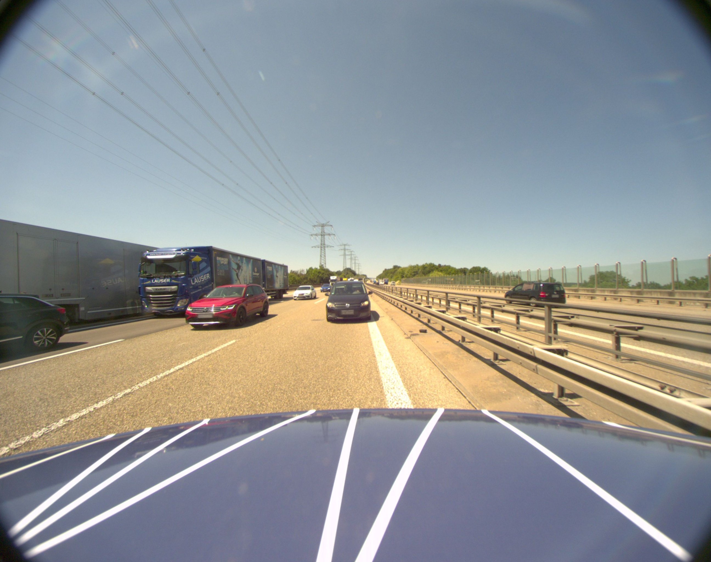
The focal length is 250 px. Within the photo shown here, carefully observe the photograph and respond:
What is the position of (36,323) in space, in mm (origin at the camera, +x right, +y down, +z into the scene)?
(-8050, 987, 6267)

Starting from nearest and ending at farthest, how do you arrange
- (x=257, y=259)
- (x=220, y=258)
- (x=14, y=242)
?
(x=14, y=242) → (x=220, y=258) → (x=257, y=259)

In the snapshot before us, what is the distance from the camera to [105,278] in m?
12.0

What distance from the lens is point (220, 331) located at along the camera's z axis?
915 centimetres

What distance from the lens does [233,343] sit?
7.28 meters

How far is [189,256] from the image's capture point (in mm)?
12885

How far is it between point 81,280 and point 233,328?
7914mm

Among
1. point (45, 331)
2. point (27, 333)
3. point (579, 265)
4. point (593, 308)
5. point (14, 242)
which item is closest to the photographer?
point (27, 333)

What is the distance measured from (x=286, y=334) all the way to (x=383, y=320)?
4.10 meters

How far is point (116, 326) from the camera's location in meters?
11.3

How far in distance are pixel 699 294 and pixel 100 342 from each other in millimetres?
33228

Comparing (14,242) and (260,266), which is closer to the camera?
(14,242)

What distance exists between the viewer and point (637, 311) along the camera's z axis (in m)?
14.9

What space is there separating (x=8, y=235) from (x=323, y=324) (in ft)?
37.4

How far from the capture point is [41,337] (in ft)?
20.9

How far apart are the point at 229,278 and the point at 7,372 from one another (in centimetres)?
1172

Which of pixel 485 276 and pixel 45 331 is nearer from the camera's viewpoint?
pixel 45 331

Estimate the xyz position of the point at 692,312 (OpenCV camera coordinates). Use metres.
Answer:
(20.64, 1.74, 15.34)

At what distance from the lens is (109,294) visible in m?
12.2

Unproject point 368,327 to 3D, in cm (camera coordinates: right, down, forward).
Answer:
(42, 158, 897)

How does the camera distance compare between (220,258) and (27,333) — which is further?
(220,258)

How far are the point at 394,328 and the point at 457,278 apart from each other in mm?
57382

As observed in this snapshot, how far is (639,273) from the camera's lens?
21218 millimetres
